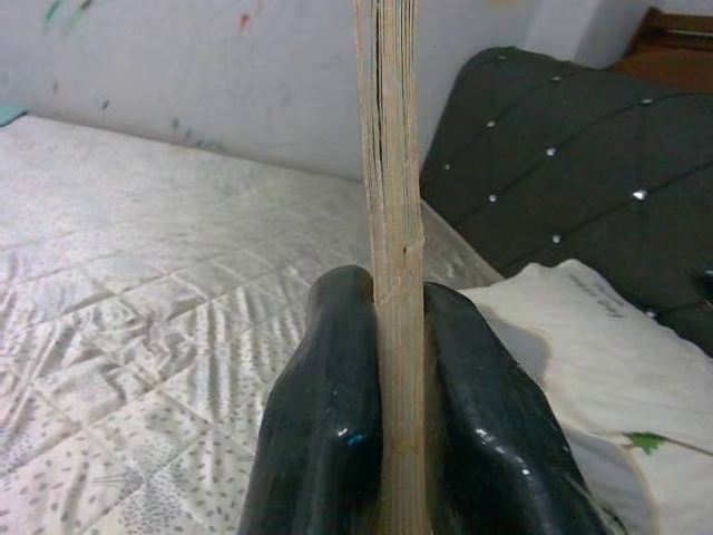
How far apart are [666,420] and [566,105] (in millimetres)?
774

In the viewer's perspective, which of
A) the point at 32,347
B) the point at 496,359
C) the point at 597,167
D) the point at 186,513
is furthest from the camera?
the point at 597,167

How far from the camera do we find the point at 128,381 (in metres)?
0.56

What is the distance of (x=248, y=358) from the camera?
655 mm

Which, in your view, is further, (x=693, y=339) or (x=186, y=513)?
(x=693, y=339)

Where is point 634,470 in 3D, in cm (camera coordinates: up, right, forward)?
(-26.3, 35.2, 57.9)

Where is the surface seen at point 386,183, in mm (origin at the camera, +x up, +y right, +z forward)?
(14, 4, 78)

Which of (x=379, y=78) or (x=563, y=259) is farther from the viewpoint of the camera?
(x=563, y=259)

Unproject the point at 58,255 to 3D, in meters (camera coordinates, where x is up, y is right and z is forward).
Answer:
(0.017, -0.486, 0.724)

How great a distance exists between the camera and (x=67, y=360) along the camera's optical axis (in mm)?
555

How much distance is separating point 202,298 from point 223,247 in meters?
0.18

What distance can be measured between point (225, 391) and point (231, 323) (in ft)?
0.47

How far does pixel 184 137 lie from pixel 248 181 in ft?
0.90

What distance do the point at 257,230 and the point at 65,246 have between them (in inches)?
14.77

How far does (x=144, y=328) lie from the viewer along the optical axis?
0.64 meters

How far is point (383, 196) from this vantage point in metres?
0.08

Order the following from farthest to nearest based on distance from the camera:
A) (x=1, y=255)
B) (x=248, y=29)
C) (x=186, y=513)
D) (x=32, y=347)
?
(x=248, y=29), (x=1, y=255), (x=32, y=347), (x=186, y=513)

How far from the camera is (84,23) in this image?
113.9 centimetres

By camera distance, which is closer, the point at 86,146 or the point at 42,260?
the point at 42,260

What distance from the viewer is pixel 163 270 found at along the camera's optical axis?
777mm

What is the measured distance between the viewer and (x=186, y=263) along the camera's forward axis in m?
0.81

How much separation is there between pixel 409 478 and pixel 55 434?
1.759 ft

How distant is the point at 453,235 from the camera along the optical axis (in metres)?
1.36
